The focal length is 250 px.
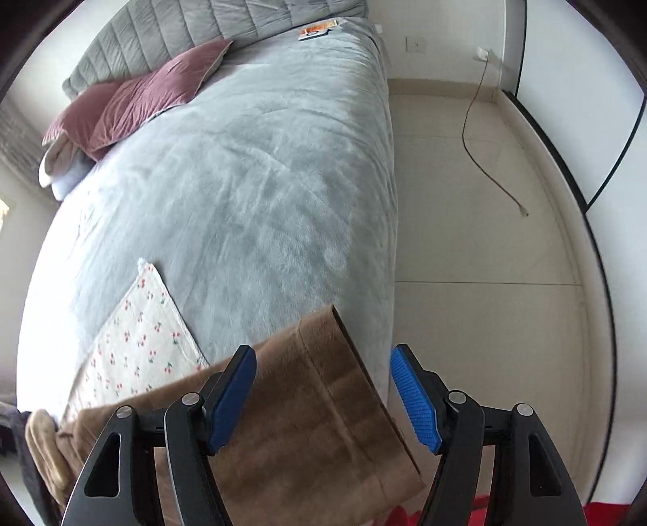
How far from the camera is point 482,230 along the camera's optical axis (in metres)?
0.661

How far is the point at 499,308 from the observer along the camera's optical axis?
0.575 meters

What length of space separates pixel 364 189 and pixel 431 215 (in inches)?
23.58

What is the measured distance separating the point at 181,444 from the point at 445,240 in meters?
0.768

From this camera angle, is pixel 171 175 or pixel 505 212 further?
pixel 505 212

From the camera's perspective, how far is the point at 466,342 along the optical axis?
57.1 cm

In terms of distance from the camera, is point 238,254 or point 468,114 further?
point 468,114

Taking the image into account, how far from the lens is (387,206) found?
23.4 centimetres

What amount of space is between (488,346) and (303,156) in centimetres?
63.2

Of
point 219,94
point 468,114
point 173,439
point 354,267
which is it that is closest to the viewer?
point 173,439

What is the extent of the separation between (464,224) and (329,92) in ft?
1.940

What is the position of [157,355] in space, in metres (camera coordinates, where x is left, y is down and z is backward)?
(0.163, 0.072, -0.197)

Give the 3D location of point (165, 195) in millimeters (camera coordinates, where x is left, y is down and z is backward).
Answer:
(218, -119, -279)

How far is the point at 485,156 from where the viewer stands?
0.735 metres

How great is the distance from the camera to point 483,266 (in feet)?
2.048

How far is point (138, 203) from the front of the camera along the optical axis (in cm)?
30.3

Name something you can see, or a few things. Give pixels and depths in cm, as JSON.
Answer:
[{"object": "sleeve", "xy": [319, 404], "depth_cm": 14.0}, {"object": "cherry-print sheet", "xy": [141, 323], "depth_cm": 22.0}, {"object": "bed", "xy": [259, 170], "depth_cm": 24.7}, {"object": "floor", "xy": [485, 242], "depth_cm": 64.5}]

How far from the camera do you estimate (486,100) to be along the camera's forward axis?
80.3 centimetres
